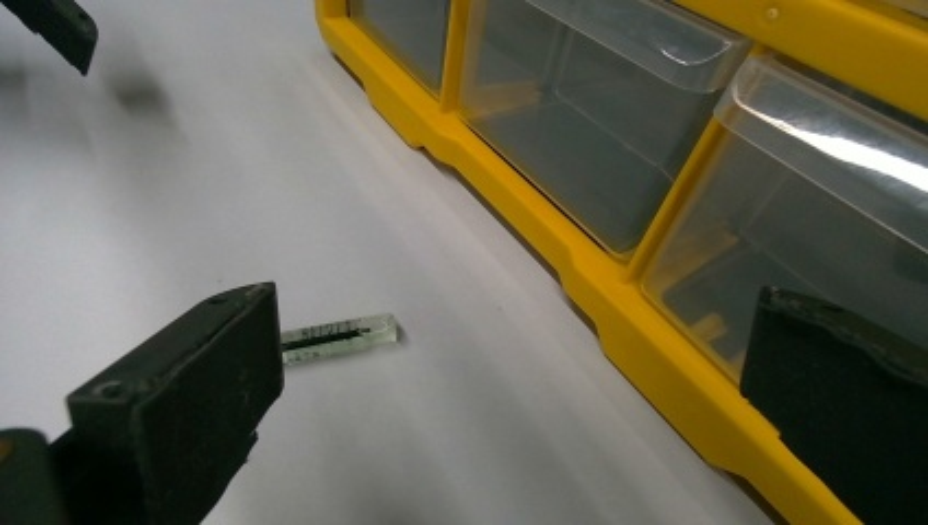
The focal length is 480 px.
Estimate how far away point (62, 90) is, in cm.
24.7
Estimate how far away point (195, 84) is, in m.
0.267
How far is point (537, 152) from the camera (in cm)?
18.7
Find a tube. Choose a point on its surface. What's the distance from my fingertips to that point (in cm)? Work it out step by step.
Where the fingertips would meet: at (501, 290), depth ≈ 11.2 cm
Tube: at (333, 335), depth ≈ 15.8 cm
Forward = object depth - fingertip depth = 15.8 - 11.2 = 4.6 cm
Right of the fingertips ≈ -5.2 cm
Down from the fingertips ≈ 1.8 cm
Total distance = √(forward² + right² + down²) = √(4.6² + (-5.2)² + 1.8²) = 7.2 cm
